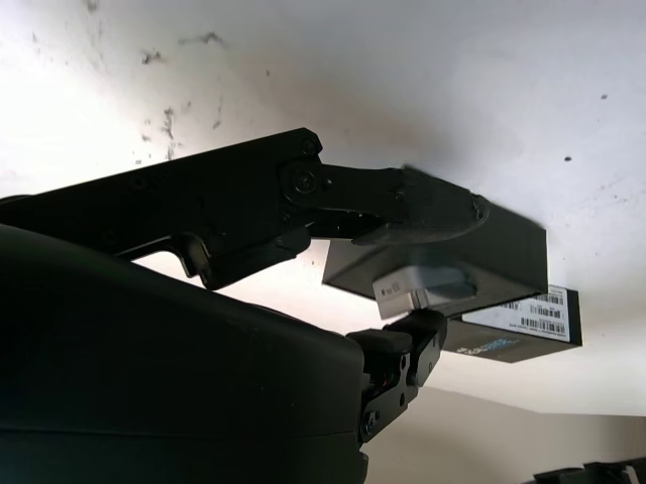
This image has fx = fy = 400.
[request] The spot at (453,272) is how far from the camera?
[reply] 180 mm.
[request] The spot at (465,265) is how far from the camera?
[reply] 175 mm.
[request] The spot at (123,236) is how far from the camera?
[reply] 72 mm.
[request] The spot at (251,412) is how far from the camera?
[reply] 67 mm.
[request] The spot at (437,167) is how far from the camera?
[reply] 175 mm.
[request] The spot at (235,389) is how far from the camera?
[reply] 65 mm.
